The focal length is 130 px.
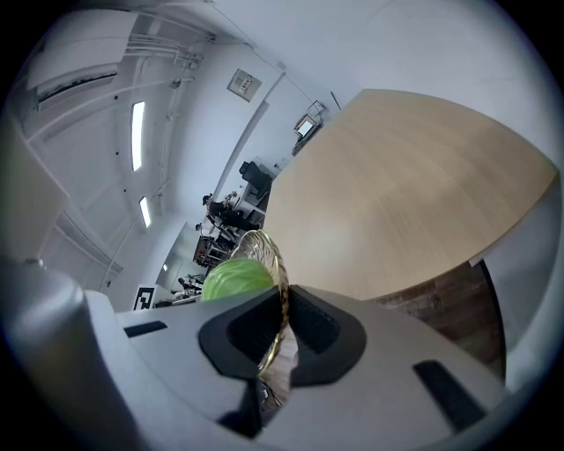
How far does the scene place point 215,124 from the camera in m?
2.312

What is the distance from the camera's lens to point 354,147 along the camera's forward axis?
1.422ft

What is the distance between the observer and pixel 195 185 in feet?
11.446

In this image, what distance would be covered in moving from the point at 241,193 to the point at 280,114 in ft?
7.653

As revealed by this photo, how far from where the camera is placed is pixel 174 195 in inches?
147.98

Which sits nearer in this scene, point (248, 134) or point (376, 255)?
point (376, 255)

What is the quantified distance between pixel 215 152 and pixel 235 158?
52.4 cm

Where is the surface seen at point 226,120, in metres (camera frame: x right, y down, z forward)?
(-1.233, -2.172, 2.268)

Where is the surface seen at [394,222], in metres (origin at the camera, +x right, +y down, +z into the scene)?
(0.224, -0.001, 0.226)

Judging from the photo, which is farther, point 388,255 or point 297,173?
point 297,173

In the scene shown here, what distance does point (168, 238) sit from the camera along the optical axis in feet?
12.741

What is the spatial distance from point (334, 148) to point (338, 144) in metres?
0.029

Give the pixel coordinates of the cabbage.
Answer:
(233, 278)

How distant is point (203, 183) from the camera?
344.7cm

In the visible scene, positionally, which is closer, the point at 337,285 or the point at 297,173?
the point at 337,285

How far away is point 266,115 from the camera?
2.274 m

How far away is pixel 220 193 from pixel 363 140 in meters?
4.133

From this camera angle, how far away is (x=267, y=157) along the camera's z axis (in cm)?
301.0
